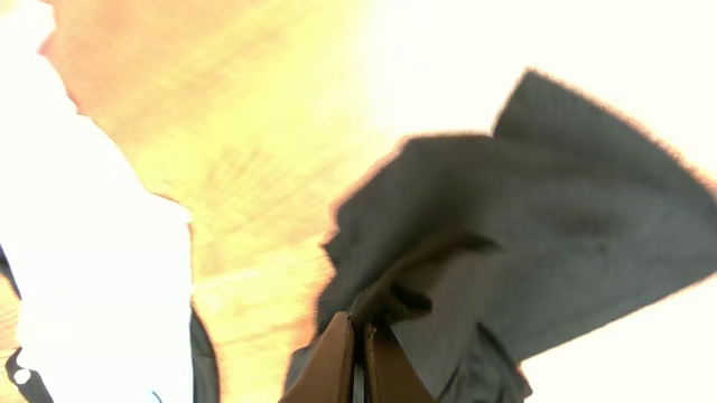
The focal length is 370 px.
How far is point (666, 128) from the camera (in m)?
0.266
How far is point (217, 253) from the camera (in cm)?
40.3
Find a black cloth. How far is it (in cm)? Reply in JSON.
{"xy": [594, 213], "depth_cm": 27.6}
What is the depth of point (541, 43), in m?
0.283
